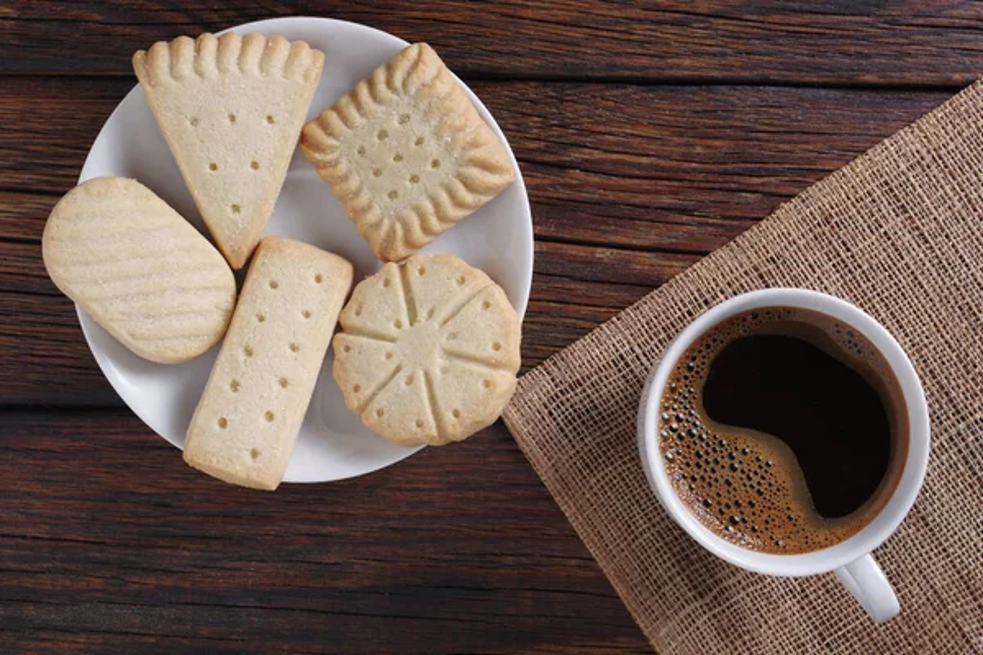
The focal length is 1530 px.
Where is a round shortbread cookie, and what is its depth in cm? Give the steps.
Position in the image: (428, 351)
Opposite edges: (385, 436), (469, 266)
Size in the image = √((469 - 385)² + (436 - 266)²) = 190 px
True size ≈ 5.4 cm
Distance = focal length · true size / size in the image = 1530 · 5.4 / 190 = 43.5 cm
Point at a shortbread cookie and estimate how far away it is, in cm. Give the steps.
Position in the image: (269, 365)
Opposite edges: (226, 480), (312, 248)
Size in the image = √((312 - 226)² + (480 - 248)²) = 247 px
True size ≈ 7.1 cm
Distance = focal length · true size / size in the image = 1530 · 7.1 / 247 = 44.0 cm
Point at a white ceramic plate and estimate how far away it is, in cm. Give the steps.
Position in the image: (298, 221)
Opposite edges: (181, 444), (403, 41)
Size in the image = √((403 - 181)² + (444 - 41)²) = 460 px
True size ≈ 13.5 cm
Distance = focal length · true size / size in the image = 1530 · 13.5 / 460 = 44.9 cm
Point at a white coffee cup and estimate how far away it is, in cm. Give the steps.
Position in the image: (874, 531)
Opposite edges: (720, 305), (893, 616)
Size in the image = √((893 - 720)² + (616 - 305)²) = 356 px
True size ≈ 9.6 cm
Distance = focal length · true size / size in the image = 1530 · 9.6 / 356 = 41.3 cm
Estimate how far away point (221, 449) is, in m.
0.44
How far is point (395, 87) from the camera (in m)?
0.44
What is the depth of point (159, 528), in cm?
48.6
